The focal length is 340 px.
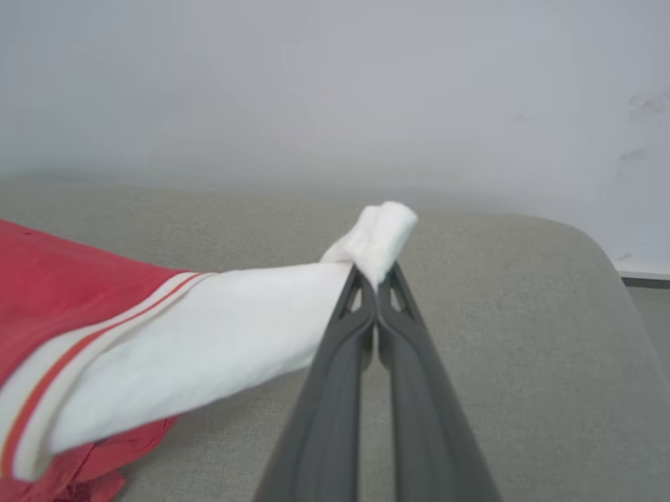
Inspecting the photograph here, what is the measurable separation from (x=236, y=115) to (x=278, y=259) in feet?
0.913

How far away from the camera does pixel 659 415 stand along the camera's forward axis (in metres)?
0.283

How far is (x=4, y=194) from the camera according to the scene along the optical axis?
0.518 metres

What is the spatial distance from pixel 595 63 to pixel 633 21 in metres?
0.058

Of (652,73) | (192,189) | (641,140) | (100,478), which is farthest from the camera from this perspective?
(192,189)

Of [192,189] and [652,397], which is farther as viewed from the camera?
[192,189]

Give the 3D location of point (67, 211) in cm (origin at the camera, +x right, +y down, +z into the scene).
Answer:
(-35.4, -5.3, 47.6)

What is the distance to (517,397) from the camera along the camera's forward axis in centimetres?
29.7

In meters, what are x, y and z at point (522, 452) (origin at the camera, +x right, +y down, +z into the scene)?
(0.158, 0.172, 0.270)

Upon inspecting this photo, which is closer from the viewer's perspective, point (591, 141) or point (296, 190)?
point (591, 141)

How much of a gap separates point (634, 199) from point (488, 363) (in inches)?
19.85

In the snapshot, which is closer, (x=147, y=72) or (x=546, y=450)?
(x=546, y=450)

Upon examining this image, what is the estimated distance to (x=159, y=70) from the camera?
0.507 metres

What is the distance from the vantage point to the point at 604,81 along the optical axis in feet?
1.379

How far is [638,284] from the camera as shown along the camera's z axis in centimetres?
71.9

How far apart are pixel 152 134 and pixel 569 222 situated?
30.49 inches

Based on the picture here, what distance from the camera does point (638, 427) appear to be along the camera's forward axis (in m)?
0.276

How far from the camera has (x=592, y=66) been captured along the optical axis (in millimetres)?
410

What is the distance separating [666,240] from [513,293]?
1.788ft

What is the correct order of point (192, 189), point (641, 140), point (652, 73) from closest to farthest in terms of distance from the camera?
point (652, 73), point (641, 140), point (192, 189)

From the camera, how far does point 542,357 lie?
32.0cm

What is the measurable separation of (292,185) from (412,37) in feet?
1.039

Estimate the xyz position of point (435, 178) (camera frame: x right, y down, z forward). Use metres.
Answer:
(0.175, -0.129, 0.583)
